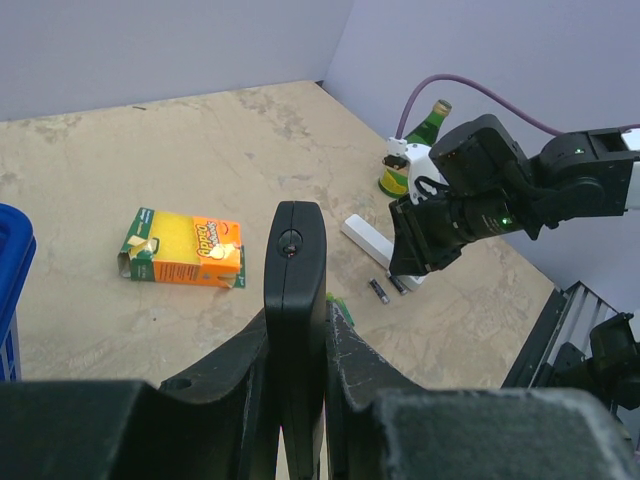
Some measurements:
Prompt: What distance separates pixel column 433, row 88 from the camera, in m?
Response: Close to 0.80 m.

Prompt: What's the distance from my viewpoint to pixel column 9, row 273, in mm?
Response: Close to 191 mm.

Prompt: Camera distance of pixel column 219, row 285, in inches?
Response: That's 18 in.

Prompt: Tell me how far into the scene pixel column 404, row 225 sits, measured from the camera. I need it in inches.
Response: Approximately 19 in.

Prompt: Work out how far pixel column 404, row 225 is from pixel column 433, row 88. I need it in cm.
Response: I'd say 46 cm.

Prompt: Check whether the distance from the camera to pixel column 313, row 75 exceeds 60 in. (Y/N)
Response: N

